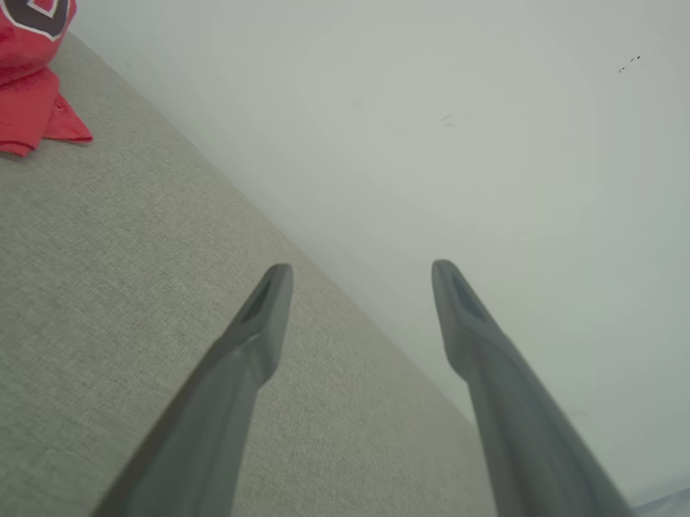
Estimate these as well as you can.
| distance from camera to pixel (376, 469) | 0.306 meters. |
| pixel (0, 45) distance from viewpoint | 0.215 meters. |
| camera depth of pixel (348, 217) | 0.610 meters. |
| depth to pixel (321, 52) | 0.500 meters. |
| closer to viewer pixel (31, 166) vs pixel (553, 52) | Pixel (31, 166). |
